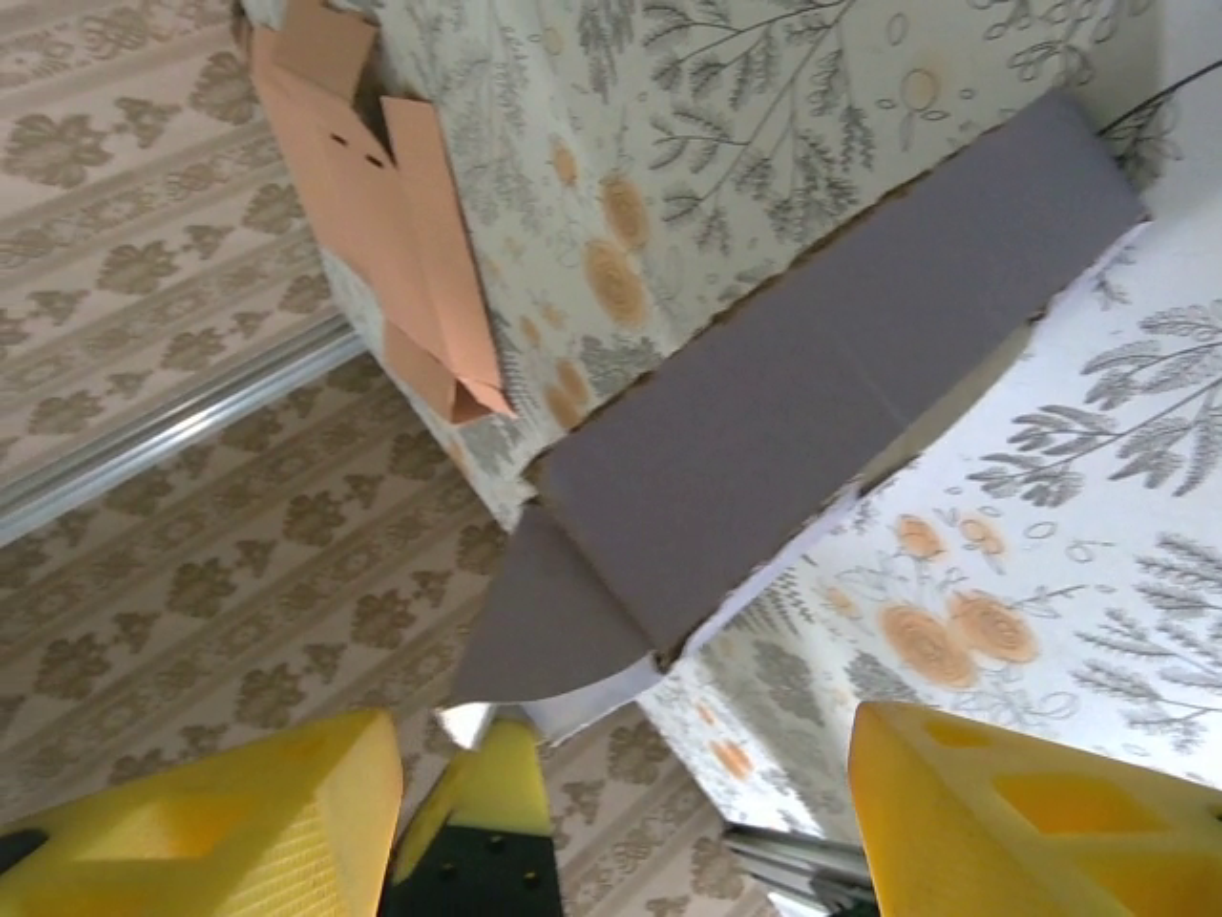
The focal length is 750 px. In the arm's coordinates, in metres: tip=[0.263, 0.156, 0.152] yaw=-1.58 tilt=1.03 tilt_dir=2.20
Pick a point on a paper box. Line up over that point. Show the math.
Paper box: pixel (821, 363)
Going straight down, the gripper lands at: (1208, 270)
Error right in the picture ≈ -0.021 m
Error up in the picture ≈ 0.016 m, ignoring height (the point only appears below the landing spot because of the viewpoint)
Picture right, in the arm's axes = (cos(yaw), sin(yaw)) = (cos(-1.58), sin(-1.58)) = (-0.009, -1.000)
Picture up, in the arm's axes = (-sin(yaw), cos(yaw)) = (1.000, -0.009)
Move = error right * picture right + error up * picture up = -0.021 * (-0.009, -1.000) + 0.016 * (1.000, -0.009) = (0.016, 0.021) m
New position = tip + move = (0.263, 0.156) + (0.016, 0.021) = (0.279, 0.177) m
Distance to move = sqrt(0.016^2 + 0.021^2) = 0.026 m
Lined up before the move (within 0.02 m)? 0.026 >= 0.02, so no
